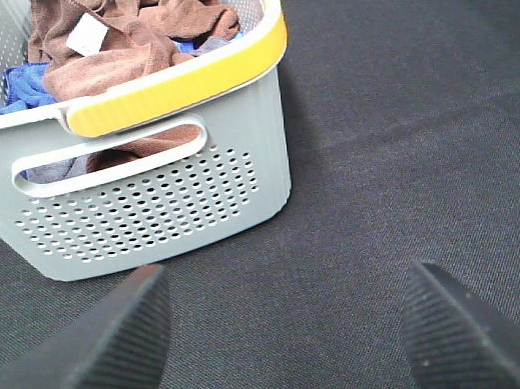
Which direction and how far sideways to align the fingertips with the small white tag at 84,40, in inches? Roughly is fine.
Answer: Left: 7 inches.
